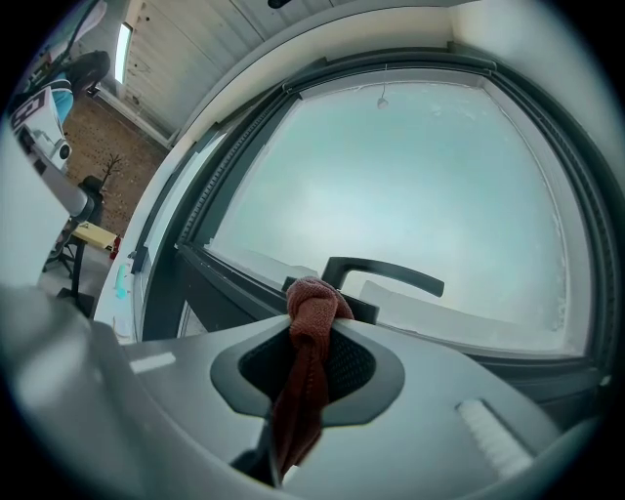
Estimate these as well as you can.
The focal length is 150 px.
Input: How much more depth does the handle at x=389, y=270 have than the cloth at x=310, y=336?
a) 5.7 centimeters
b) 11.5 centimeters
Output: a
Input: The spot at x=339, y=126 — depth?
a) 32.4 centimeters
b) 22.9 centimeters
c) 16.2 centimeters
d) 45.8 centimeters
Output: a
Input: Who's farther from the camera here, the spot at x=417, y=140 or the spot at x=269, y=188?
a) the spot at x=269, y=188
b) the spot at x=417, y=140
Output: a
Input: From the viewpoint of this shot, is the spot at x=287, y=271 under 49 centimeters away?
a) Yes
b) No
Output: a
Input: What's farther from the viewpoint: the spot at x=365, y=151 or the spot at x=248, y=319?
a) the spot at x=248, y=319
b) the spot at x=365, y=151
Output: b
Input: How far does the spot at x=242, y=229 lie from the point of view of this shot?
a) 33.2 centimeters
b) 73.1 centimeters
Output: a
